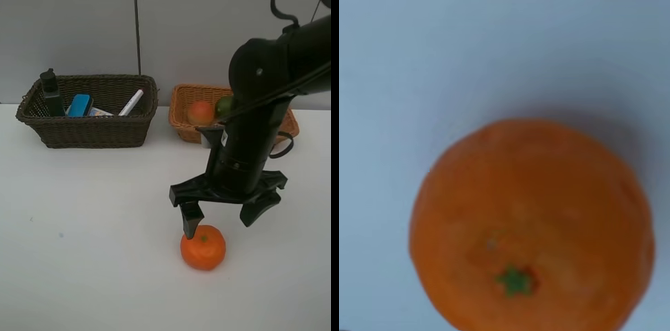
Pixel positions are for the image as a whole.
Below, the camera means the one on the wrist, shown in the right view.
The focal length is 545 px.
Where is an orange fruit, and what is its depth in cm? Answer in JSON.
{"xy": [531, 239], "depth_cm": 14.7}
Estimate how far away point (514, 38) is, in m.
0.18
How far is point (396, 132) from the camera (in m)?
0.20
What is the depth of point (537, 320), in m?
0.16
